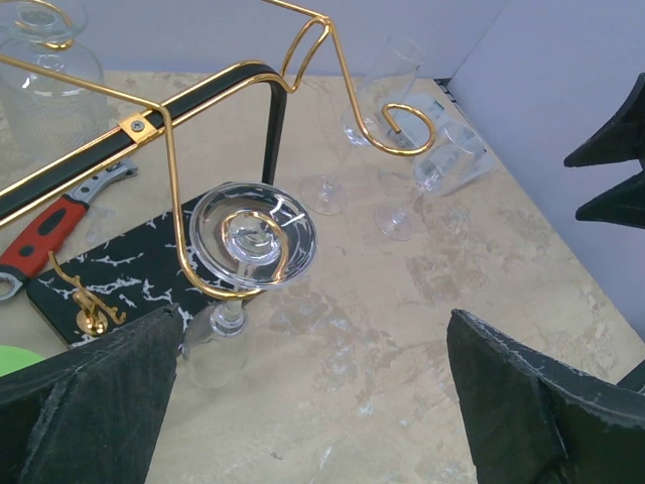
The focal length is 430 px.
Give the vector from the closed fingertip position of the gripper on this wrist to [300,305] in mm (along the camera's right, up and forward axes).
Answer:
(-23, -50, 370)

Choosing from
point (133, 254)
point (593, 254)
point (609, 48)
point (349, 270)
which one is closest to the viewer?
point (133, 254)

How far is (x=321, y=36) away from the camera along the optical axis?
0.322m

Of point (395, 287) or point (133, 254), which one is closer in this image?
point (133, 254)

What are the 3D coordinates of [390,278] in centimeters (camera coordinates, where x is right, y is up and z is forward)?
(9.4, -5.1, 59.4)

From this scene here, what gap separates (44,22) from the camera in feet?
0.915

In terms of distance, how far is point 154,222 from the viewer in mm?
489

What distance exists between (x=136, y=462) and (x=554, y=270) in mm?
781

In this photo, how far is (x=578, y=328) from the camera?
0.681 metres

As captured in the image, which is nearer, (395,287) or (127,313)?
(127,313)

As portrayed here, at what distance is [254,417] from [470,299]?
35.9 cm

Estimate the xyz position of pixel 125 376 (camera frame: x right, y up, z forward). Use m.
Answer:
(-0.049, -0.033, 0.108)

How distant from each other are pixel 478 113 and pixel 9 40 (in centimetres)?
92.2

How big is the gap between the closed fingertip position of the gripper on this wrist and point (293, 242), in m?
0.098

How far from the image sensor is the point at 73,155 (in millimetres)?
246

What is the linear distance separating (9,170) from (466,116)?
894mm

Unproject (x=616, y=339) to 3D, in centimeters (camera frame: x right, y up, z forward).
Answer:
(49.2, -16.3, 70.0)

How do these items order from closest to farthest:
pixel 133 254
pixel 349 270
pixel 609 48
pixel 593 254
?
pixel 133 254, pixel 349 270, pixel 609 48, pixel 593 254

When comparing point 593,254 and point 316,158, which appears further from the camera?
point 593,254

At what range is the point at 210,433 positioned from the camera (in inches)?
15.88

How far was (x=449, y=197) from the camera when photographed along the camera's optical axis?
75.3cm

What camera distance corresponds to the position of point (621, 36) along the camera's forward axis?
0.726 meters

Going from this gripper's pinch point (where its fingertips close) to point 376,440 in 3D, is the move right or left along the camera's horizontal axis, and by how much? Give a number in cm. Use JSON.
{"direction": "right", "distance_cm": 6.0}

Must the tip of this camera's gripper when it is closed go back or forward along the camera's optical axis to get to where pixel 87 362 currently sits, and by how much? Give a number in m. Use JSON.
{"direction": "back", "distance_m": 0.054}

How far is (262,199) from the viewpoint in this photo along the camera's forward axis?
0.807 ft

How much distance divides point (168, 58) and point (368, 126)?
34.4cm

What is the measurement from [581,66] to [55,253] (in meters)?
0.896
